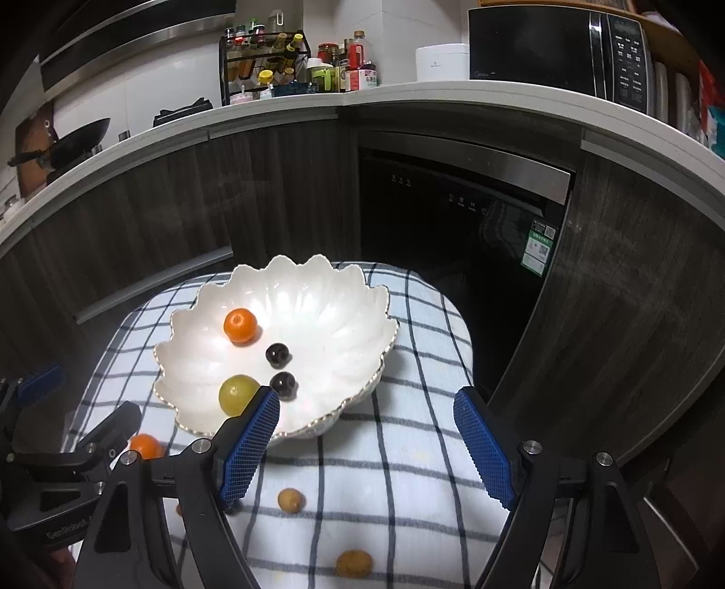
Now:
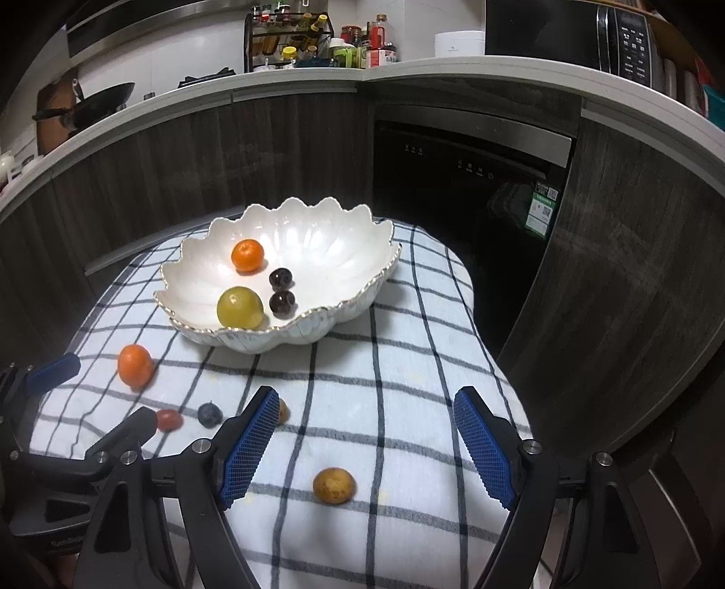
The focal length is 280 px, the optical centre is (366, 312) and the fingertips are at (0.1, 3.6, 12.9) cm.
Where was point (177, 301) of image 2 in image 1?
[176, 385]
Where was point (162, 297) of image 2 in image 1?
[161, 388]
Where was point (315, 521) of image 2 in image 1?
out of view
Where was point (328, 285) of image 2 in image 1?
[326, 356]
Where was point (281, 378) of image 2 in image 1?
[292, 464]
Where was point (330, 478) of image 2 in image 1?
[351, 561]
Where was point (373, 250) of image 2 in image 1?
[368, 318]
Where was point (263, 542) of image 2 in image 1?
out of view
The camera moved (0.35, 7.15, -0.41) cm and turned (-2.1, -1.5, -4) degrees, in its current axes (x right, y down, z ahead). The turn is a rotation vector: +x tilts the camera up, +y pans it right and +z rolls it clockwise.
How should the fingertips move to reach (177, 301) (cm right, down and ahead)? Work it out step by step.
In image 1: (176, 385)
Lens distortion: too large to triangulate
Depth by eye ≈ 25.9 cm
Right of the camera ≈ -21.0 cm
Down from the camera ≈ -1.3 cm
Offset = (right, down, depth) − fingertips = (-21.0, -1.3, 25.9) − (0.1, 3.6, 12.9) = (-21.1, -4.9, 13.0) cm
Is that point where the fingertips would close? no
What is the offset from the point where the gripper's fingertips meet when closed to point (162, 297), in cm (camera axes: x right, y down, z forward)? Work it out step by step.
In image 1: (161, 388)
Lens distortion: too large to triangulate
Depth by eye ≈ 23.4 cm
Right of the camera ≈ -21.2 cm
Down from the camera ≈ -1.5 cm
Offset = (right, down, depth) − fingertips = (-21.2, -1.5, 23.4) − (0.1, 3.6, 12.9) = (-21.3, -5.1, 10.5) cm
Is that point where the fingertips would close? no
